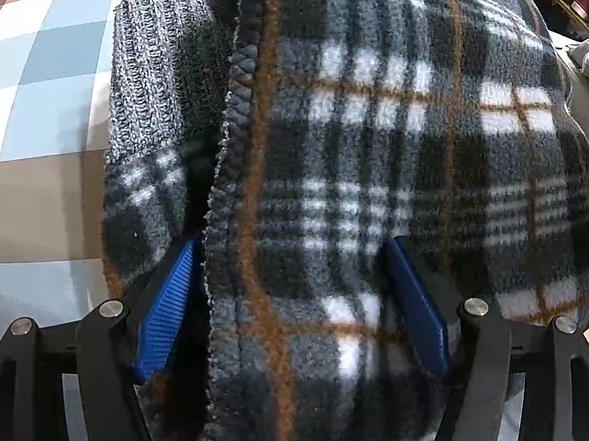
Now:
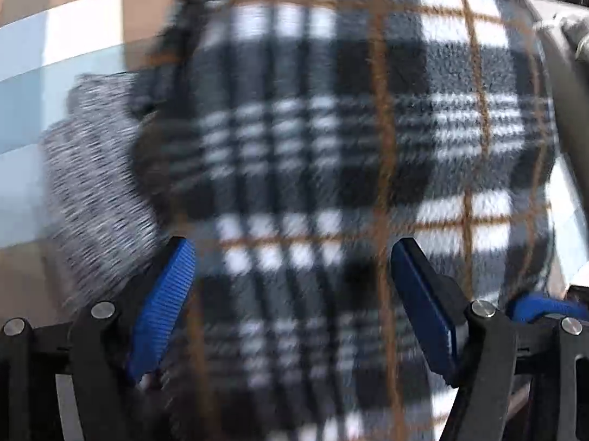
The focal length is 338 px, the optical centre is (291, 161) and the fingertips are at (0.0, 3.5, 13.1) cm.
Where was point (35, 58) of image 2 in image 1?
[99, 14]
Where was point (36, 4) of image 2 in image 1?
out of view
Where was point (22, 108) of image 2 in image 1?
[80, 49]
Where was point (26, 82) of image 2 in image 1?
[88, 30]
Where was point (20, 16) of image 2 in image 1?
out of view
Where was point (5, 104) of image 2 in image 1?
[63, 43]
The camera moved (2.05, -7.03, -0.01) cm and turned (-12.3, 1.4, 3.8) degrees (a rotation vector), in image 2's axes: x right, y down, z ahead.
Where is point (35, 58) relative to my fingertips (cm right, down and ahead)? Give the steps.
Same point in image 1: (99, 14)
Lens distortion: significant, but it mostly cancels in the depth
Without the rotation = (99, 14) rotated by (12.3, -1.4, -3.8) degrees = (49, -70)
Shift in y = -70 - 58 = -128 px
Pixels from centre = -70 - 161 = -231 px
Depth = (focal length * move down - pixels from centre * move ahead) / shift = (338 * (-7.03) - (-231) * (-0.01)) / (-128) = (-2376.14 - 2.31) / (-128) = -2378.45 / (-128) = 18.6 cm
Right of the camera: about -18.7 cm
Down from the camera: about -7.5 cm
Offset = (right, down, depth) - fingertips = (-18.7, -7.5, 18.6) - (0.0, 3.5, 13.1) = (-18.7, -11.0, 5.5) cm
Would closing now pinch that exact spot? no
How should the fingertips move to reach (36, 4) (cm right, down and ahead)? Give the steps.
Same point in image 1: out of view, so can't triangulate
Depth: about 19.2 cm
Right of the camera: about -20.5 cm
Down from the camera: about -12.6 cm
Offset = (right, down, depth) - fingertips = (-20.5, -12.6, 19.2) - (0.0, 3.5, 13.1) = (-20.5, -16.1, 6.1) cm
Would closing now pinch that exact spot? no
